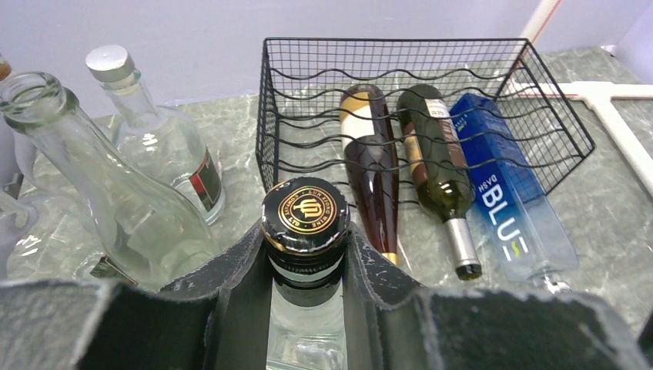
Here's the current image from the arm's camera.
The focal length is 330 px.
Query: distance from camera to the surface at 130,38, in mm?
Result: The distance from the camera to the surface at 130,38 is 481 mm.
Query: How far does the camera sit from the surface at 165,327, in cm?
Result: From where the picture was taken, the surface at 165,327 is about 3.3 cm away.
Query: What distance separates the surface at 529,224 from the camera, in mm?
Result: The distance between the lens and the surface at 529,224 is 376 mm.
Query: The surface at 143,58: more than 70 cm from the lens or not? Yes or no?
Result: No
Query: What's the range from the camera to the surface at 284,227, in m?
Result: From the viewpoint of this photo, the surface at 284,227 is 0.108 m away.
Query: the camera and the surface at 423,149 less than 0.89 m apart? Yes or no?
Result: Yes
